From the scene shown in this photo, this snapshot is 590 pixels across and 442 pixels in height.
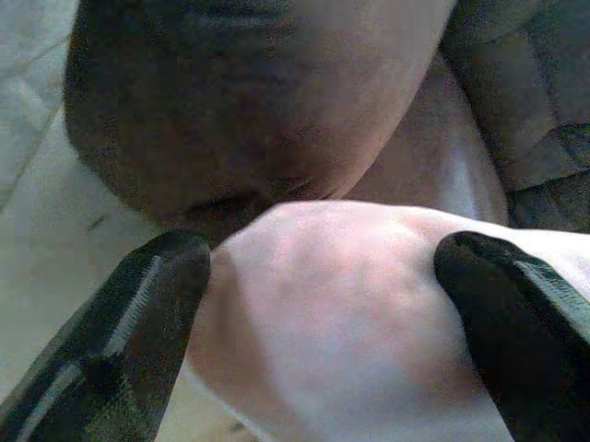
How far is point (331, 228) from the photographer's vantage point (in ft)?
0.371

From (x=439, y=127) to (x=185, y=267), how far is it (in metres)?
0.559

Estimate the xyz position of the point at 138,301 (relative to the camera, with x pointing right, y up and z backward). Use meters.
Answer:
(-0.027, -0.014, -0.063)

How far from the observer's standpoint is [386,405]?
0.265ft

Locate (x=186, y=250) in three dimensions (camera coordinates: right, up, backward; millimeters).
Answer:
(-26, -7, -84)

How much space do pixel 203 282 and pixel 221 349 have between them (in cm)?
1.8

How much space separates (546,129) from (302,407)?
824mm

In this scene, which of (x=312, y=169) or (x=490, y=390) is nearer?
(x=490, y=390)

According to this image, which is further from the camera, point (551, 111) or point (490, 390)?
point (551, 111)

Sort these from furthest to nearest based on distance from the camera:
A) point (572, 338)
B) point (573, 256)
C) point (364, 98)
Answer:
point (364, 98) → point (573, 256) → point (572, 338)

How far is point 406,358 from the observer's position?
0.272 ft

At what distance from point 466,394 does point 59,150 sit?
72.5 cm

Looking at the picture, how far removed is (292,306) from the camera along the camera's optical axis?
0.299 feet

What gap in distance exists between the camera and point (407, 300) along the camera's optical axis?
9.1 cm

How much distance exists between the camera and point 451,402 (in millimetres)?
81

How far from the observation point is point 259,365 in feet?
0.294

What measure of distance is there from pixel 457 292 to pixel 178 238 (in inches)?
2.66

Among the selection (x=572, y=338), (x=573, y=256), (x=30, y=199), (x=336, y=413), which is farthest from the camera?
(x=30, y=199)

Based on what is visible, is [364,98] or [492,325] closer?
[492,325]

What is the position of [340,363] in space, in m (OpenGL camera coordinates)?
(0.009, -0.033, -0.086)

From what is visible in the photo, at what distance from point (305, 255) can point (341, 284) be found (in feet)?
0.045

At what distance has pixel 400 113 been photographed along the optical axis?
0.333 m

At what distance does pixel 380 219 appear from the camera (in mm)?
119
